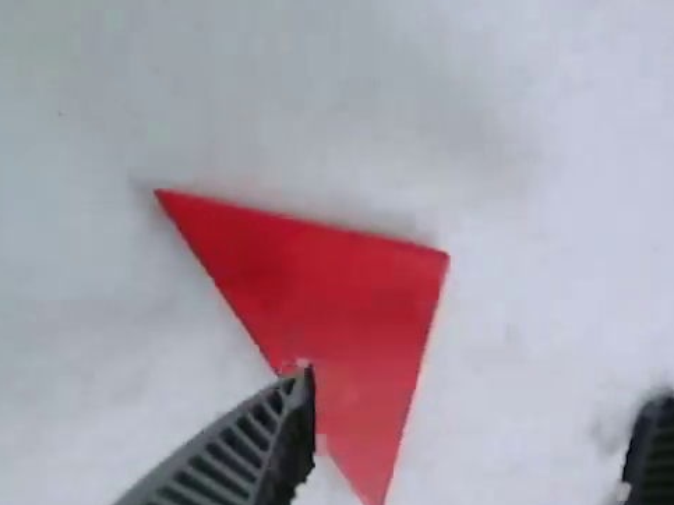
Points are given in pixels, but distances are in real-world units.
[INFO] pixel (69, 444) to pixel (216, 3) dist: 10.6 centimeters
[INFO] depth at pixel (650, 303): 15.9 centimeters
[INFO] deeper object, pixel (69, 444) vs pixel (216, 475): Pixel (69, 444)
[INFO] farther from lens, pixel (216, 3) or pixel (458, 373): Pixel (458, 373)
